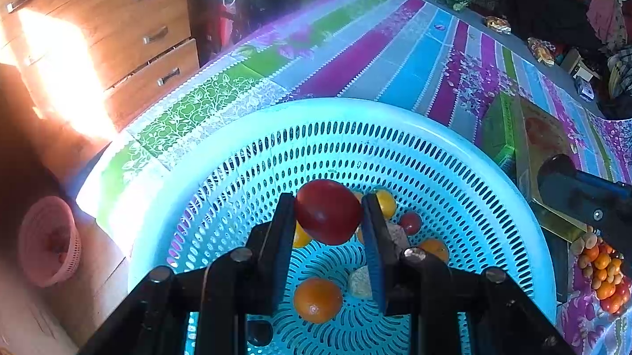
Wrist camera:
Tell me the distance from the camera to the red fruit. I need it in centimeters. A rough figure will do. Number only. 11
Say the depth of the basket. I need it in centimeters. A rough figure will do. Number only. 28
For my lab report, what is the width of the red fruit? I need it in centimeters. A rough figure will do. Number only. 3
